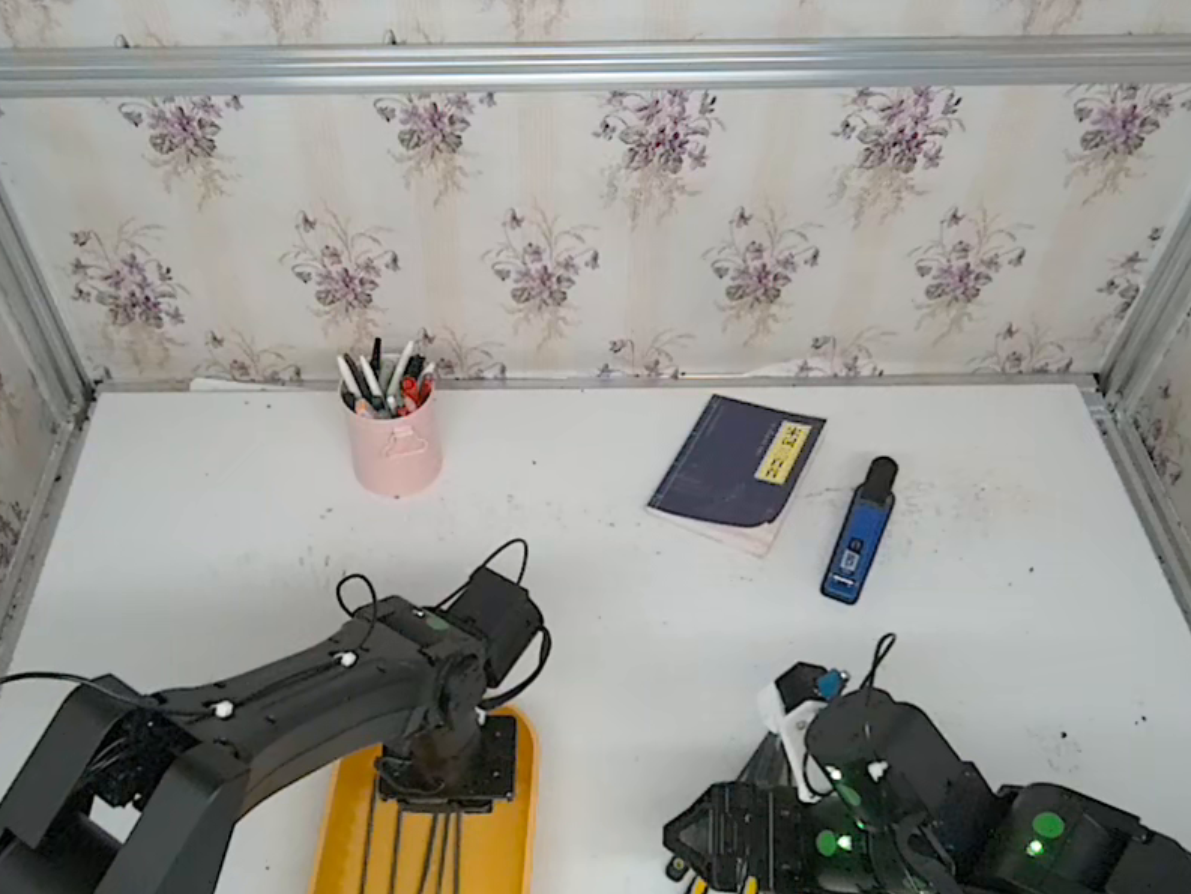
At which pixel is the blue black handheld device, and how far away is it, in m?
(859, 540), 1.040 m
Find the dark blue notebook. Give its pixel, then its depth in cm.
(733, 478), 113.1 cm
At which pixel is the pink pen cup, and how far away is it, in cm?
(406, 454), 106.8 cm
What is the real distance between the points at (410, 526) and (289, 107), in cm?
41.7
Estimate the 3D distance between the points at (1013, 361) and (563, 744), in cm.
71.4
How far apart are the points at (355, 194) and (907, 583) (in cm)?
66.8
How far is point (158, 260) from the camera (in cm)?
114.4
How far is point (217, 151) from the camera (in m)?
1.049
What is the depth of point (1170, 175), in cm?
107.0
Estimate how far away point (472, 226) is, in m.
1.126
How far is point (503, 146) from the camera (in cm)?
105.1
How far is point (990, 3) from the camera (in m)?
0.958
